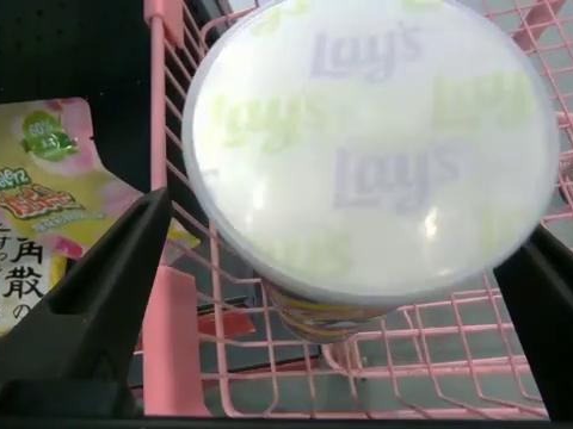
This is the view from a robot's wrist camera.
Between the spot at pixel [102, 204] and the spot at pixel [464, 254], the more distant from the lens is the spot at pixel [102, 204].
Between the spot at pixel [17, 190] and the spot at pixel [425, 168], the more distant from the lens is the spot at pixel [17, 190].
The spot at pixel [460, 100] appears at a camera distance of 7 cm.
Seen from the camera, the spot at pixel [38, 379] lies at a depth of 6 cm.
